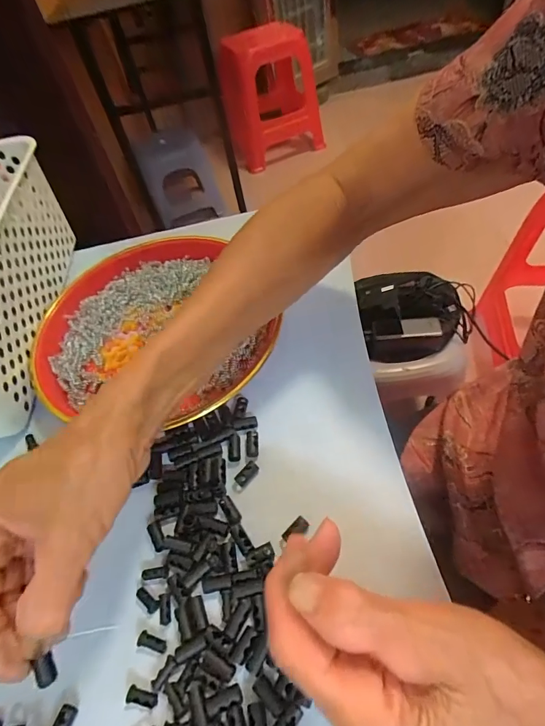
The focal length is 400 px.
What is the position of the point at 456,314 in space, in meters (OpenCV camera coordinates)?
(0.389, -0.102, 0.849)

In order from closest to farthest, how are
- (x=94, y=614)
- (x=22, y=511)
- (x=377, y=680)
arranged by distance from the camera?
1. (x=377, y=680)
2. (x=22, y=511)
3. (x=94, y=614)

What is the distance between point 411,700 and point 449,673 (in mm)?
17

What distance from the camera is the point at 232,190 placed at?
2185mm

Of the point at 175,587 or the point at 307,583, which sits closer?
the point at 307,583

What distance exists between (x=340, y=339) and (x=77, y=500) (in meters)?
0.236

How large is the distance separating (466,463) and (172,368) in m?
0.308

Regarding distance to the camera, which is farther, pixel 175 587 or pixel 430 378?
pixel 430 378

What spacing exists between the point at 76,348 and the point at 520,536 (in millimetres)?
396

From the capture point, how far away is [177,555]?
0.840ft

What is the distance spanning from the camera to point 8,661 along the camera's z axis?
178 mm

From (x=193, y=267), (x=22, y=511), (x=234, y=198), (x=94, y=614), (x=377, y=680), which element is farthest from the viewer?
(x=234, y=198)

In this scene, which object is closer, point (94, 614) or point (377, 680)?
point (377, 680)

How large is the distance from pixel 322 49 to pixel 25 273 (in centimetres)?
235.9

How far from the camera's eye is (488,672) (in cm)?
14.2

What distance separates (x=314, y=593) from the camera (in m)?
0.164

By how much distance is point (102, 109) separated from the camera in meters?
1.527

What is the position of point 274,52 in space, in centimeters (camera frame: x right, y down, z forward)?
(0.7, -134.6, 174.4)

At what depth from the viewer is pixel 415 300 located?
81.7 centimetres

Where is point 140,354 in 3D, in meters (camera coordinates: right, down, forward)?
(-0.072, -0.005, 0.222)

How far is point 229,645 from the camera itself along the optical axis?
224 millimetres

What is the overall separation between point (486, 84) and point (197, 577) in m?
0.310

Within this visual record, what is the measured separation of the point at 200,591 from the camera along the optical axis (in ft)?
0.802
